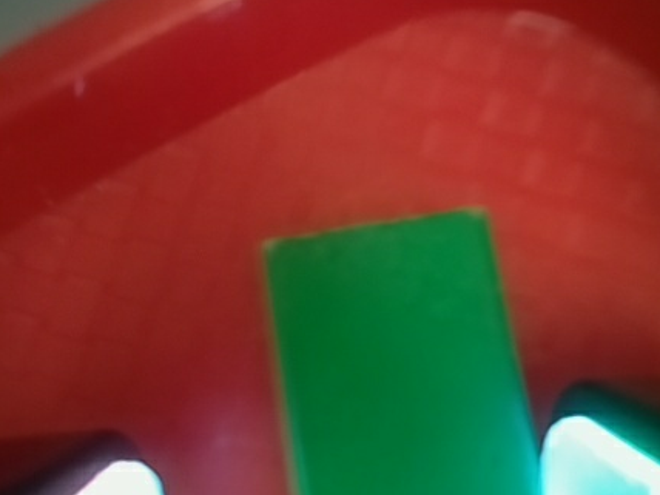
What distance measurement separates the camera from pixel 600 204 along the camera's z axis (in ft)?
0.248

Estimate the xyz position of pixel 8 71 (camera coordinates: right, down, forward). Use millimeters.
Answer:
(-44, -24, 70)

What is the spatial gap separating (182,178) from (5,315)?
0.034m

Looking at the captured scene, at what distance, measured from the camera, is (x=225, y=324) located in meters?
0.075

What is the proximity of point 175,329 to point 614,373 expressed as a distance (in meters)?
0.065

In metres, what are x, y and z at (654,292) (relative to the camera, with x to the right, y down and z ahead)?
(0.049, 0.006, 0.072)

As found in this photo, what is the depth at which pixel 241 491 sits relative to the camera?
0.231 feet

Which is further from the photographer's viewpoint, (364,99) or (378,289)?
(364,99)

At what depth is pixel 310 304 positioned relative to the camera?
60 mm

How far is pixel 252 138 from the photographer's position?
0.265 feet

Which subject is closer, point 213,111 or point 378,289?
point 378,289

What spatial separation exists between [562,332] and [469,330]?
0.86 inches

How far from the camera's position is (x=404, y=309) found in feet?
0.197

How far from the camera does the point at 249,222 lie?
0.078 meters

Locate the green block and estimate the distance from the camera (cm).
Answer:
(410, 429), 5.7 cm

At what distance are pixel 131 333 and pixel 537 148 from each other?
0.222 feet

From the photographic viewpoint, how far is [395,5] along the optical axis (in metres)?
0.081
